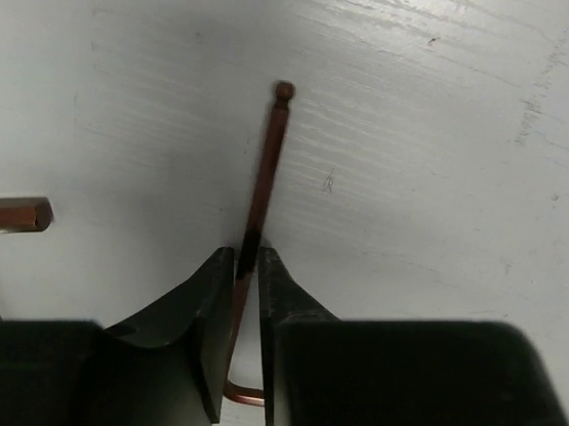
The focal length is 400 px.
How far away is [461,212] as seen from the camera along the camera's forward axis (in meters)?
0.14

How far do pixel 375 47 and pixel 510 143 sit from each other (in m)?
0.06

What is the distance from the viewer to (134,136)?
124mm

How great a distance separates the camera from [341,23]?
112mm

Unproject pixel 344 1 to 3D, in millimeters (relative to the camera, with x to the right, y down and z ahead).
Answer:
(16, -57, 109)

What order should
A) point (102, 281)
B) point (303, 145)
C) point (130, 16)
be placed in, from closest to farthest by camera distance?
point (130, 16) → point (303, 145) → point (102, 281)

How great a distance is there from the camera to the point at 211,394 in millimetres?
95

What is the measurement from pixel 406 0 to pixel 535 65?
0.04 meters

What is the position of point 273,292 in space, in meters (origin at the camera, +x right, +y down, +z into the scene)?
(-0.003, 0.019, 0.097)

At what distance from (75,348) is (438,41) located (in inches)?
4.67

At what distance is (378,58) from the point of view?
117 mm

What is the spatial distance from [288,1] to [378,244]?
0.09m

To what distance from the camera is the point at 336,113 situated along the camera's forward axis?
0.407 ft

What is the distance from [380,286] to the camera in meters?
0.16

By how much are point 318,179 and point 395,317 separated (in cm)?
7.1

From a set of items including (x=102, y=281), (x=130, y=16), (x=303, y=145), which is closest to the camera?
(x=130, y=16)

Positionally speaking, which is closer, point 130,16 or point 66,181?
point 130,16

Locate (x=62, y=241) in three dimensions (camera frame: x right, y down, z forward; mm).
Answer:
(-81, 10, 141)

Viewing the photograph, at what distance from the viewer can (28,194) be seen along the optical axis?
131 millimetres

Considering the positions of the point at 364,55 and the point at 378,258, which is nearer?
the point at 364,55

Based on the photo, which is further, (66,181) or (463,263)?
(463,263)

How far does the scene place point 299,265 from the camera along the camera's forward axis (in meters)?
0.15

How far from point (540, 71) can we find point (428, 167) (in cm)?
4.1
